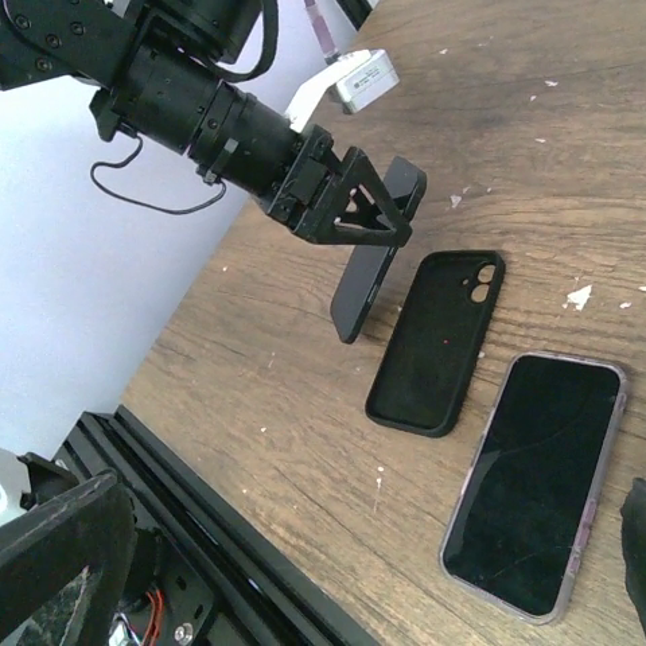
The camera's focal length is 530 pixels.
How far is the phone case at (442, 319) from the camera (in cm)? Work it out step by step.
True size: about 15.4 cm
Edges: (405, 430), (467, 250)
Size in the image = sqrt((467 - 405)^2 + (430 - 250)^2) = 190 px
Depth = focal length * true size / size in the image = 530 * 15.4 / 190 = 43.0 cm
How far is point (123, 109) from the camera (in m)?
0.308
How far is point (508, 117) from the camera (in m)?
0.487
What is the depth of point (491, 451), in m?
0.327
